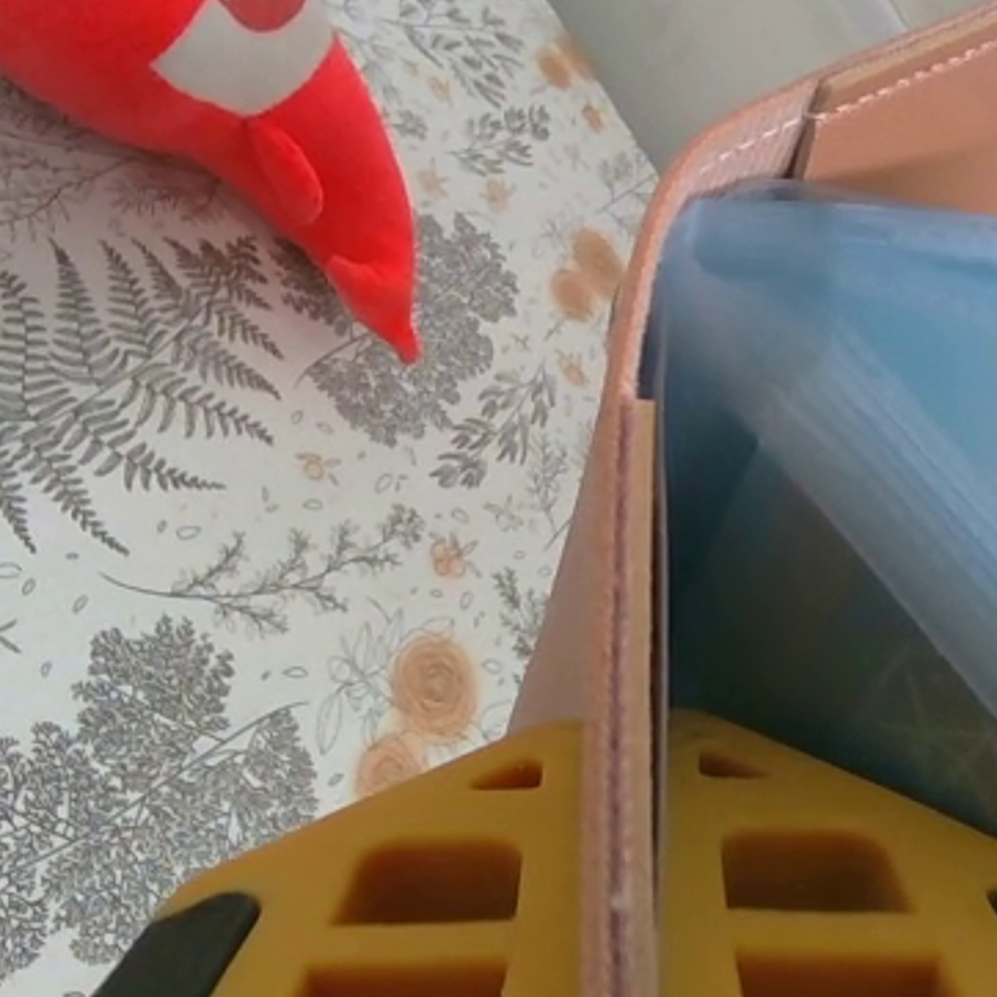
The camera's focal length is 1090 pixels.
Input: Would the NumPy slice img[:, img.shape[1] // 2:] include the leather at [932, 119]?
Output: yes
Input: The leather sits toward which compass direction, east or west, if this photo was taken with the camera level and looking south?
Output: west
